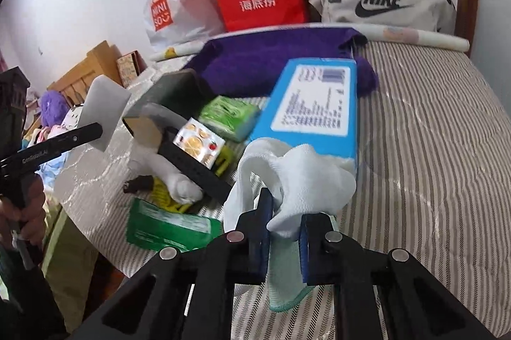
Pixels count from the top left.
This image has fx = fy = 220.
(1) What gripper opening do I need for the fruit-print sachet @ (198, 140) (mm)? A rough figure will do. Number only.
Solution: 35
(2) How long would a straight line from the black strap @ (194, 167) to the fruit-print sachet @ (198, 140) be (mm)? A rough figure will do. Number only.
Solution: 32
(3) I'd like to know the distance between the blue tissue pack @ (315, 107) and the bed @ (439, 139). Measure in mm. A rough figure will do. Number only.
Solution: 164
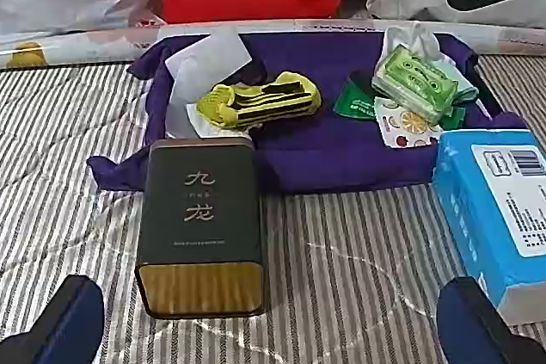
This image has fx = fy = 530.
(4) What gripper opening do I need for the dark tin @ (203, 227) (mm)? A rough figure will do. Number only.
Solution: 78
